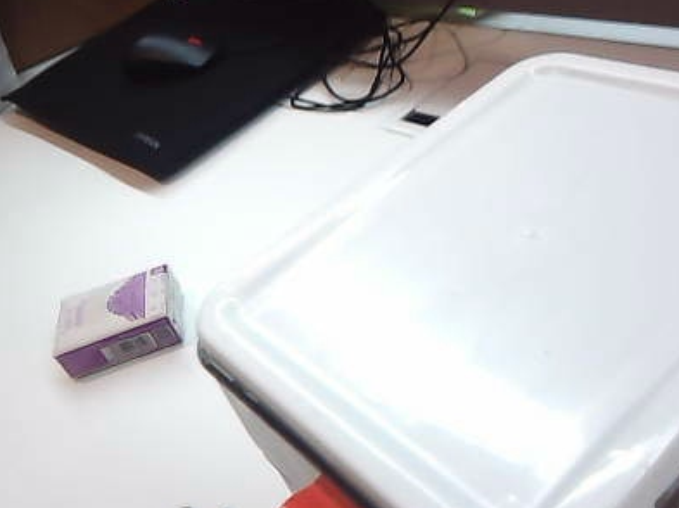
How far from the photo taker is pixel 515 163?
0.824 ft

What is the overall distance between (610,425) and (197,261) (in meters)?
0.40

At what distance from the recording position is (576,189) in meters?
0.23

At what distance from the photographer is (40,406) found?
0.47 meters

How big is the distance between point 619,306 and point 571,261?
2.0 centimetres

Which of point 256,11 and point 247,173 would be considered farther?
point 256,11

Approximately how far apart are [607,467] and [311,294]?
0.314 ft

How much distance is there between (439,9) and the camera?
69.5 centimetres

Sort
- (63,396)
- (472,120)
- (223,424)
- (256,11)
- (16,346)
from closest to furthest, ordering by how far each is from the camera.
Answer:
(472,120)
(223,424)
(63,396)
(16,346)
(256,11)

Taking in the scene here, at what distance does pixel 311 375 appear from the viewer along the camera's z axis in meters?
0.20

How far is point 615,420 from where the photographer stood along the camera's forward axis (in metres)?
0.17

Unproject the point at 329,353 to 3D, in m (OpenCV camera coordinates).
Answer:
(-0.003, 0.026, 0.210)

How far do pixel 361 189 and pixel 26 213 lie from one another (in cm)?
48.7

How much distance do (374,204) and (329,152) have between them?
0.35m

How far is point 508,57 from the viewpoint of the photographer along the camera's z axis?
63.6 centimetres

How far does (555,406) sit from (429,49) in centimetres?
55.2

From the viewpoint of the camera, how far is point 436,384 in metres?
0.19

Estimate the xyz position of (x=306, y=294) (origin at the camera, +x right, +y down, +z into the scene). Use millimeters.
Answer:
(-10, 12, 231)

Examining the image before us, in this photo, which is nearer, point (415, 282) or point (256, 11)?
point (415, 282)

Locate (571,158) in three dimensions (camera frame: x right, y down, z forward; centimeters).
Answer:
(7.0, -2.9, 24.6)

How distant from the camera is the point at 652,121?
0.814 ft

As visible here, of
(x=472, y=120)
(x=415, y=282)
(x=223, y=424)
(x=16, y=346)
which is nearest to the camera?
(x=415, y=282)
